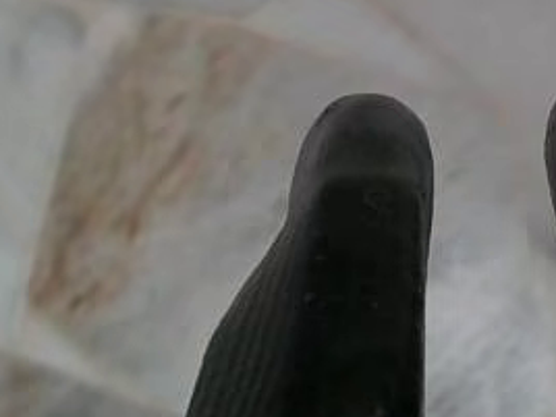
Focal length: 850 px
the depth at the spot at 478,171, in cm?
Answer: 60.7 cm from the camera.
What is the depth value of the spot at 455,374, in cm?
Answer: Maybe 64.4 cm.
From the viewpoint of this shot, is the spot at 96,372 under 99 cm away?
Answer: yes
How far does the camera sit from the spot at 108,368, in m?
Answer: It's about 0.721 m away.
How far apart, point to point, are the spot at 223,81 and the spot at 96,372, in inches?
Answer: About 10.1 in apart.
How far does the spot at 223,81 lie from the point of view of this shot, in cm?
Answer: It's about 64.3 cm away.
